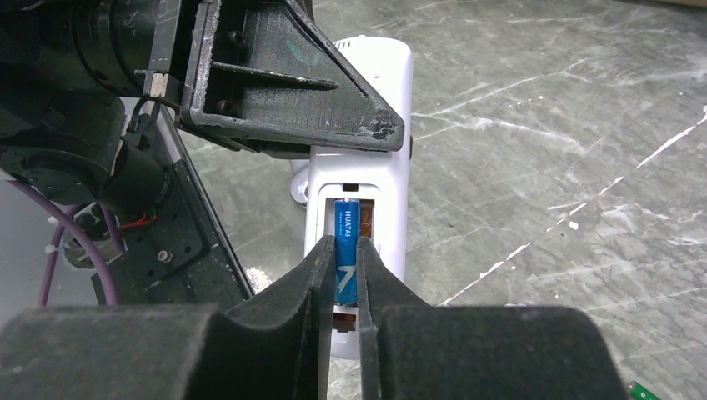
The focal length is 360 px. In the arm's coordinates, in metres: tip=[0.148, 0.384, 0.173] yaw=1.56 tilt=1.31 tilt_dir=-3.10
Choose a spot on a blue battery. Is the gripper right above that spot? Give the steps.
Blue battery: pixel (347, 206)
Where the gripper would land: (392, 302)
Offset right in the image ≈ 0.003 m
Offset up in the image ≈ 0.012 m
Image right, in the arm's axes = (cos(yaw), sin(yaw)) = (cos(1.56), sin(1.56)) = (0.011, 1.000)
Image up, in the arm's axes = (-sin(yaw), cos(yaw)) = (-1.000, 0.011)
Move = offset right · image right + offset up · image up = 0.003 · (0.011, 1.000) + 0.012 · (-1.000, 0.011) = (-0.012, 0.003) m
New position = tip + move = (0.148, 0.384) + (-0.012, 0.003) = (0.136, 0.387) m
Distance to move = √((-0.012)² + 0.003²) = 0.012 m
Lined up (within 0.02 m)? 0.012 < 0.02, so yes
